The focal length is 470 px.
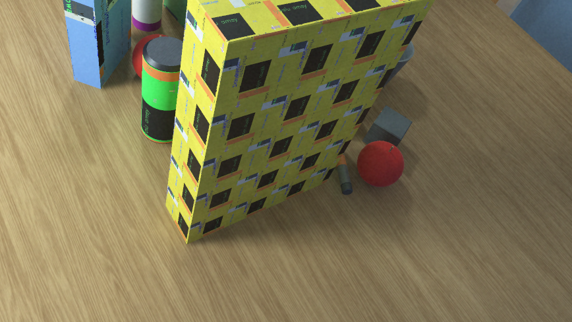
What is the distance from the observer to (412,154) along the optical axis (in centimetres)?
69.5

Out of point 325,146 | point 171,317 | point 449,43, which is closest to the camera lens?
point 171,317

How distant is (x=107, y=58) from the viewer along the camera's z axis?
1.978 feet

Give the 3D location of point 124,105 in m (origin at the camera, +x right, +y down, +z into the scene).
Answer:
(-0.209, -0.072, 0.611)

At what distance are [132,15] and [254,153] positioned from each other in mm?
380

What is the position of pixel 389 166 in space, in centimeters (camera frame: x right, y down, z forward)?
(13.1, 0.7, 59.8)

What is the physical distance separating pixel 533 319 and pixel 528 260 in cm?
8.4

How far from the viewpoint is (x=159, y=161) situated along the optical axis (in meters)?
0.577

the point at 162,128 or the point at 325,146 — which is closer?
the point at 325,146

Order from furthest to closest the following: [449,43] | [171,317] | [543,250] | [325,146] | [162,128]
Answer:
1. [449,43]
2. [543,250]
3. [162,128]
4. [325,146]
5. [171,317]

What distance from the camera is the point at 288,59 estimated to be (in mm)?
346

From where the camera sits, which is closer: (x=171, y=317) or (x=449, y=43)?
(x=171, y=317)

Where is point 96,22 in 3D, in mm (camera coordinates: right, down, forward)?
(-215, -157, 533)

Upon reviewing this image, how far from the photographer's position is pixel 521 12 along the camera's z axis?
78.68 inches

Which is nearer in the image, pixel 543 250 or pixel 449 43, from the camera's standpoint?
pixel 543 250

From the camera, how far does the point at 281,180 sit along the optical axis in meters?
0.528

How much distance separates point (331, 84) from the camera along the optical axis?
1.358 feet

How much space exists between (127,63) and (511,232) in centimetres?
58.4

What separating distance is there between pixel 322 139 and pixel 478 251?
0.934ft

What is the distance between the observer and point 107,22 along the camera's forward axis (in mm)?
562

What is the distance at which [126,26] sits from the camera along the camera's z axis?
24.83 inches

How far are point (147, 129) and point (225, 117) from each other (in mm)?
244

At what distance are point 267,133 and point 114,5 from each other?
0.953 ft
